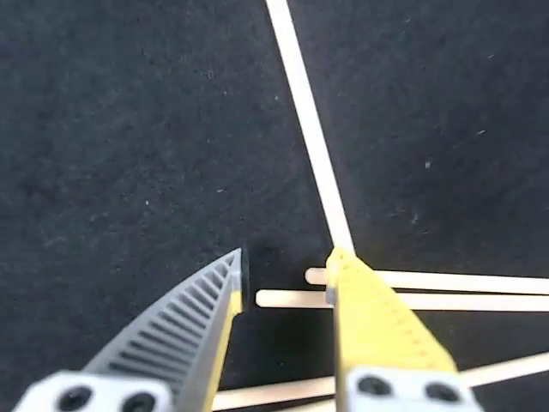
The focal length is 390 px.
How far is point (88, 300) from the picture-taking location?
13.0cm

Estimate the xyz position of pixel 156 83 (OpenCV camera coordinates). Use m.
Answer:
(-0.033, -0.036, 0.120)

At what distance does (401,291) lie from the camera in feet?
0.46

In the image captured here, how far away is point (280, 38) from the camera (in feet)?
0.40

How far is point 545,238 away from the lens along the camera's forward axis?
0.14m

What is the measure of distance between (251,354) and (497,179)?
0.345 ft

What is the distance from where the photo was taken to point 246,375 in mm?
139

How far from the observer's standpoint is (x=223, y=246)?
0.428 ft

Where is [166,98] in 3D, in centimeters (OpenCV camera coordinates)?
(-3.1, -3.2, 12.1)

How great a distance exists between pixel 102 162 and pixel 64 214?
0.02 m

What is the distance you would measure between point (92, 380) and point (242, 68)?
93 millimetres

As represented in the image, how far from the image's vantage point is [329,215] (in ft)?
0.43

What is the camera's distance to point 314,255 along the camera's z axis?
0.439 feet

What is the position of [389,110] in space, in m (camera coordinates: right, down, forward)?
(0.041, -0.030, 0.128)

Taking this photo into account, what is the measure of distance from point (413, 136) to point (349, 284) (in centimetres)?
5.5

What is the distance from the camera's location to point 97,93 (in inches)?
4.70

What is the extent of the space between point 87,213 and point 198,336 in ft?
0.20

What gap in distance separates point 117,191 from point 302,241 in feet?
0.21
